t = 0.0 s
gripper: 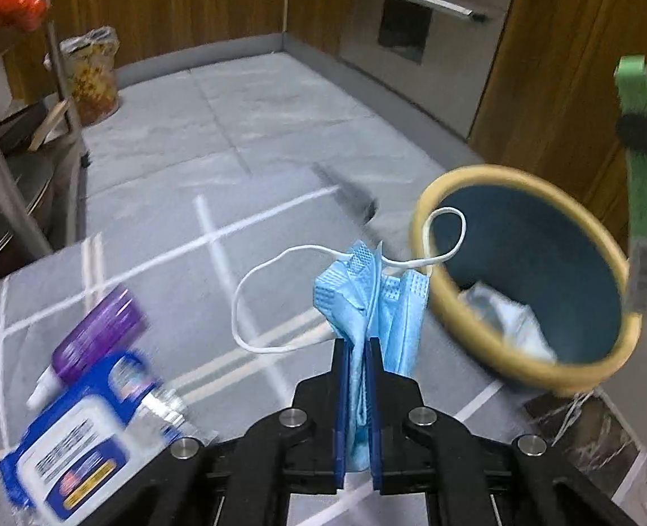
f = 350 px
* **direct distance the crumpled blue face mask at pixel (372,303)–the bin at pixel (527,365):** 6.1 inches
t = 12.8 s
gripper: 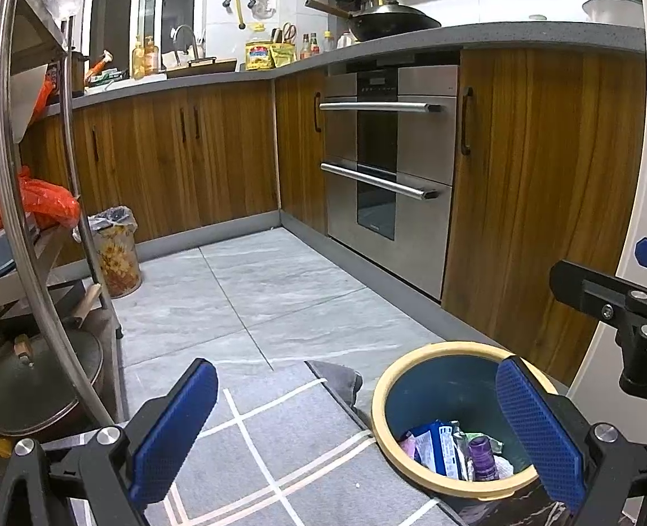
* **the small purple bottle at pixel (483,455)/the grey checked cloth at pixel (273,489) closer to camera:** the grey checked cloth
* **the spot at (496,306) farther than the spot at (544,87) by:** 9.4 inches
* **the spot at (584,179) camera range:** 18.0 inches
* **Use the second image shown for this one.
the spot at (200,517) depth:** 11.5 inches
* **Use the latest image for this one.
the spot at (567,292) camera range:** 4.6 inches
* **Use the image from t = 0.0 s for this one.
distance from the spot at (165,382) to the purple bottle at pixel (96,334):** 2.5 inches
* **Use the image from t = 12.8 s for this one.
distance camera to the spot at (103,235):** 42.5 inches
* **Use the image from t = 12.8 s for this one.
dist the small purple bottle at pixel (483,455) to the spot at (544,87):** 24.7 inches
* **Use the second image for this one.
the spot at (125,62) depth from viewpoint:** 62.4 inches
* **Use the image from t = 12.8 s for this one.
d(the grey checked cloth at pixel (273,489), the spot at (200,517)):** 3.7 inches
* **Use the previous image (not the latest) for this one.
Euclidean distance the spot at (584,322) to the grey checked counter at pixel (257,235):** 14.9 inches
